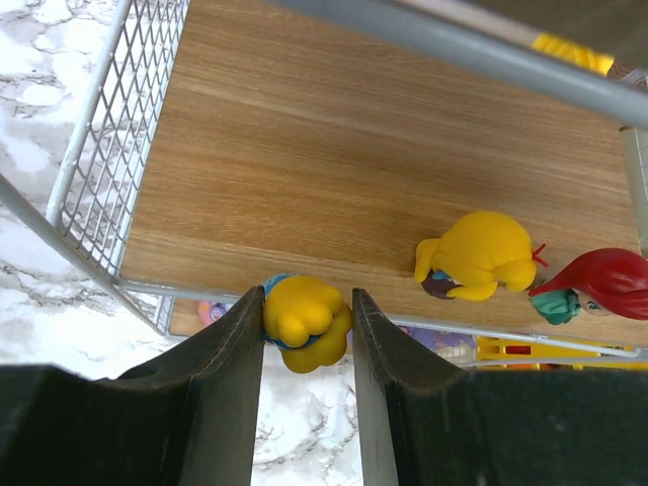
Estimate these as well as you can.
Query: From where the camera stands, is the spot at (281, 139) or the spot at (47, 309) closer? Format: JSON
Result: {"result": "spot at (281, 139)"}
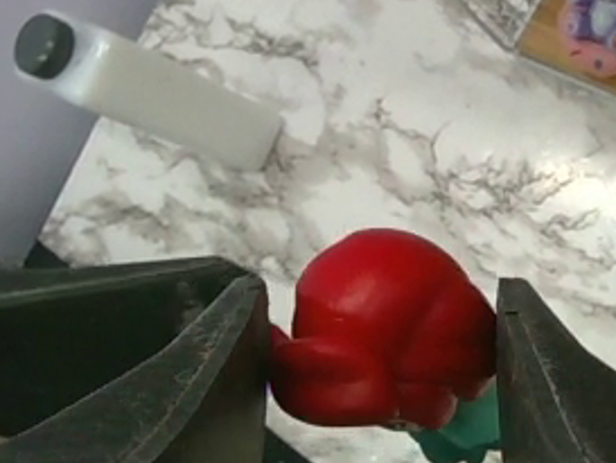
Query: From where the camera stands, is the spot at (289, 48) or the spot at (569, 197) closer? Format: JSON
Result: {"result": "spot at (569, 197)"}
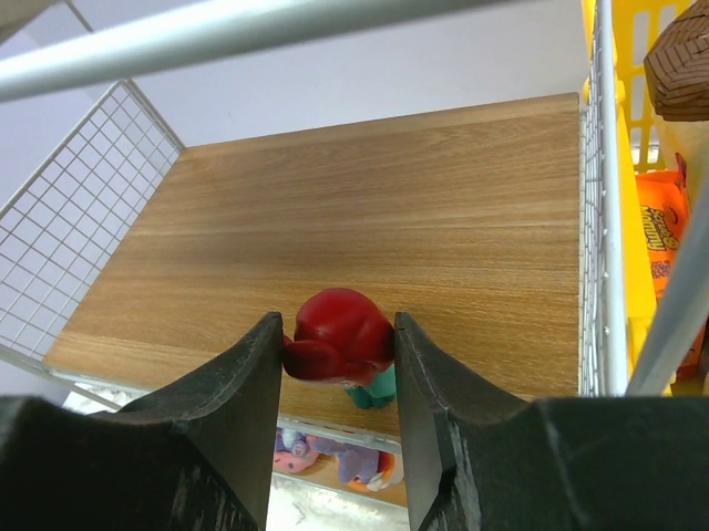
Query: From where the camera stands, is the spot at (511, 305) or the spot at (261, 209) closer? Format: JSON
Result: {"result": "spot at (511, 305)"}
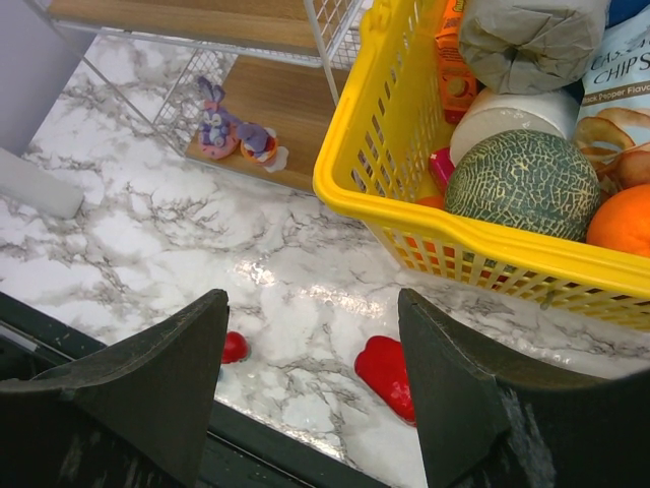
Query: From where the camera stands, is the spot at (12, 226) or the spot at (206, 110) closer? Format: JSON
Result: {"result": "spot at (206, 110)"}
